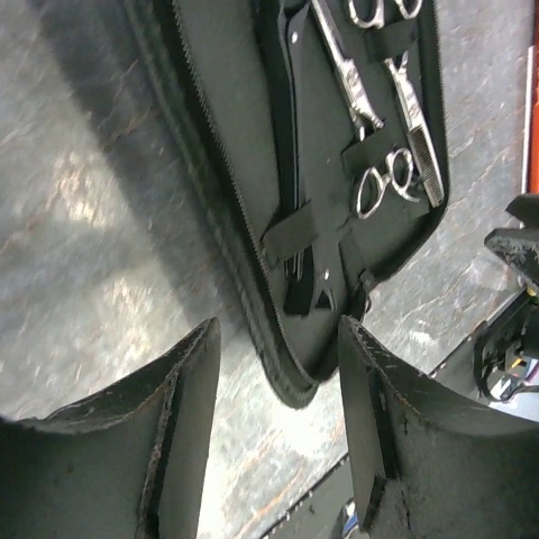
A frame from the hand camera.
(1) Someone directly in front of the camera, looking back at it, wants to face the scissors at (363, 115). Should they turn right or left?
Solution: Left.
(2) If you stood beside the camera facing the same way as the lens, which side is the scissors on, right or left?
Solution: Right.
